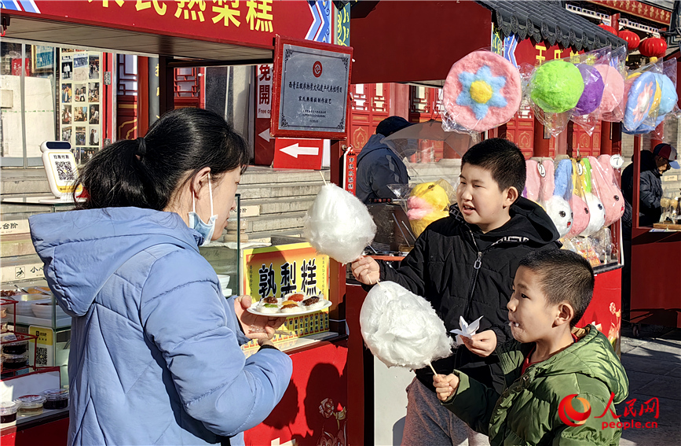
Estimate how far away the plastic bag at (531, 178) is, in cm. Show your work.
Endpoints: (534, 159), (531, 200)
Actual span ≈ 29.0 cm
Span in the image = √((534 - 531)² + (200 - 159)²) = 41 px
Focal length ≈ 650 px
Distance = focal length × actual span / span in the image = 650 × 29.0 / 41 = 459.8 cm
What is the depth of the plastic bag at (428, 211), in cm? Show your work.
Endpoints: (418, 183), (418, 236)
Actual span ≈ 34.2 cm
Span in the image = 236 - 183 = 53 px
Distance = focal length × actual span / span in the image = 650 × 34.2 / 53 = 419.4 cm
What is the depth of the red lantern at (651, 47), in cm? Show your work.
Endpoints: (638, 47), (667, 47)
Actual span ≈ 30.7 cm
Span in the image = 667 - 638 = 29 px
Distance = focal length × actual span / span in the image = 650 × 30.7 / 29 = 688.1 cm
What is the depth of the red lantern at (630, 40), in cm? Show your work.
Endpoints: (622, 29), (635, 49)
Actual span ≈ 27.9 cm
Span in the image = √((635 - 622)² + (49 - 29)²) = 24 px
Distance = focal length × actual span / span in the image = 650 × 27.9 / 24 = 755.6 cm
